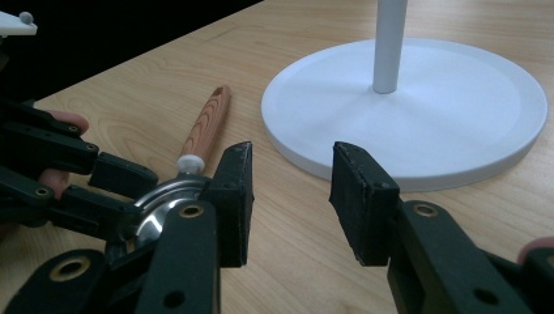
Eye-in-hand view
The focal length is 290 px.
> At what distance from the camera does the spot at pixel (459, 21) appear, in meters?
~0.338 meters.
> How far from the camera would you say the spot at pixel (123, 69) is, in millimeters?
~409 millimeters.
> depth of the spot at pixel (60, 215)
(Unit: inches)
~5.5 inches.
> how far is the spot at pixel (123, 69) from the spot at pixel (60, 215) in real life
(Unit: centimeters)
~33.2 centimeters.
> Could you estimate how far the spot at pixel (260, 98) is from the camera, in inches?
~10.9 inches.
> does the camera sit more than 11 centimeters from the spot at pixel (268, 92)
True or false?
True.
